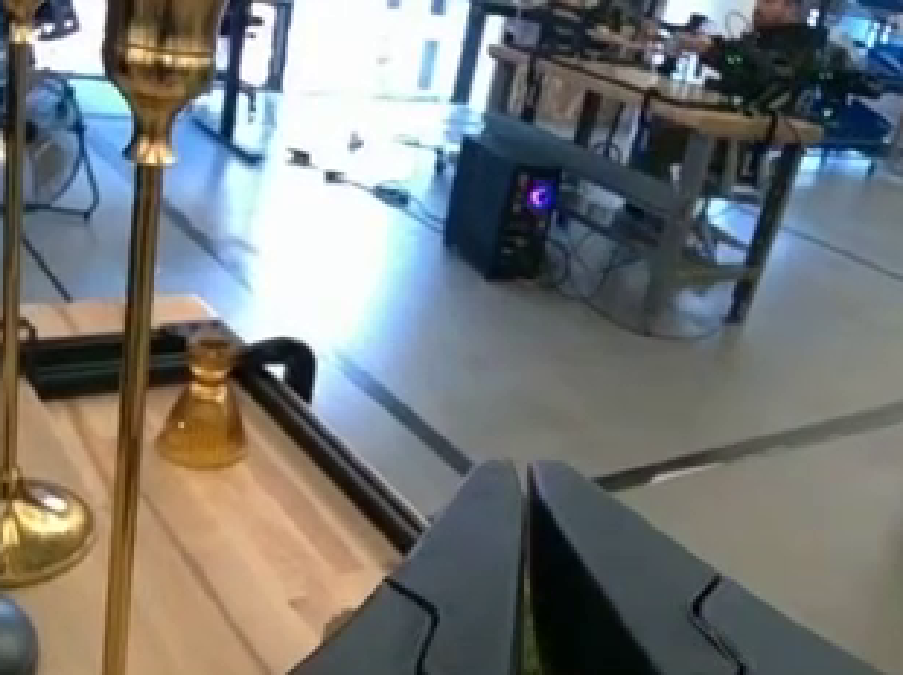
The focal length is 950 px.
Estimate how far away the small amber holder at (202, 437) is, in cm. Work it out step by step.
Real size ~ 9.8 cm
Opposite edges: (194, 466), (235, 345)
Apparent size = sqrt((235 - 194)**2 + (466 - 345)**2) = 128 px
Depth = focal length * real size / apparent size = 950 * 9.8 / 128 = 72.7 cm
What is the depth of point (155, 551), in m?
0.618
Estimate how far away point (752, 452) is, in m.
2.840
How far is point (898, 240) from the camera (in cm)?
523.4
